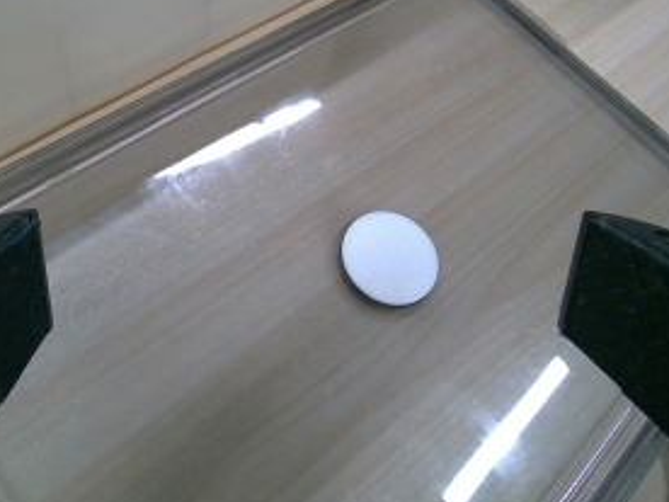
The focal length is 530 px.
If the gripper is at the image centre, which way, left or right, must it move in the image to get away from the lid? Right
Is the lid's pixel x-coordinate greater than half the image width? No
